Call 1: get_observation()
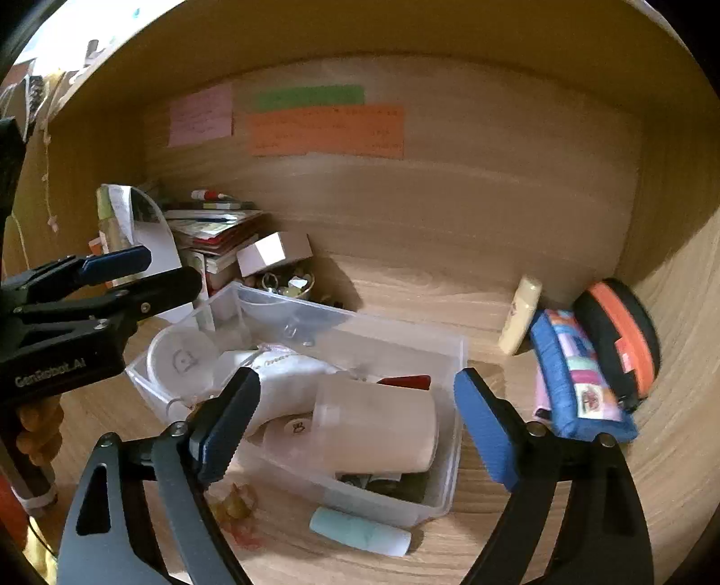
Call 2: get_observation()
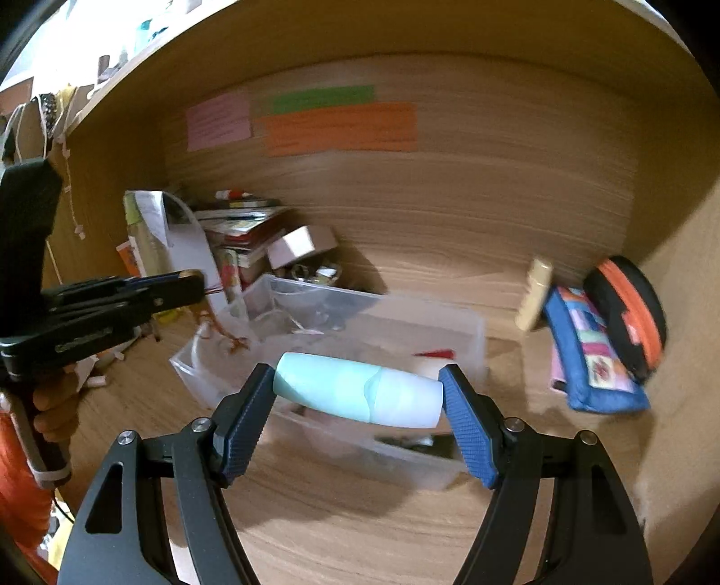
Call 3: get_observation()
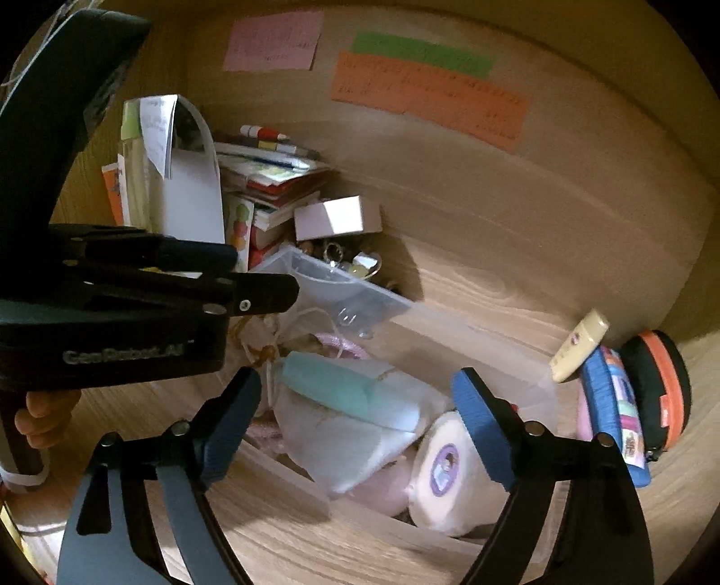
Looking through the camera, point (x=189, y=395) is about 190 millimetres away.
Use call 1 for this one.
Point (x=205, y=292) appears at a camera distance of 320 millimetres.
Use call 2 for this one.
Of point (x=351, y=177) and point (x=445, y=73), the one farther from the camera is point (x=351, y=177).
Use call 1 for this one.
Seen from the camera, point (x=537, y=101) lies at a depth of 201 millimetres.
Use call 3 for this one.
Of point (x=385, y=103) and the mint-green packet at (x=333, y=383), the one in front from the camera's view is the mint-green packet at (x=333, y=383).
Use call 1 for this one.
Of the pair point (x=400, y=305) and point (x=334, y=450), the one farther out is point (x=400, y=305).
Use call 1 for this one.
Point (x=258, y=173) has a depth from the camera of 342 millimetres.
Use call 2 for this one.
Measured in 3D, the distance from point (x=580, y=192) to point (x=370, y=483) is 400 millimetres.
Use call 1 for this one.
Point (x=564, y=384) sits 196 millimetres from the camera.
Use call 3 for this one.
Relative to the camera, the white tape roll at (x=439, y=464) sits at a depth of 123 millimetres.
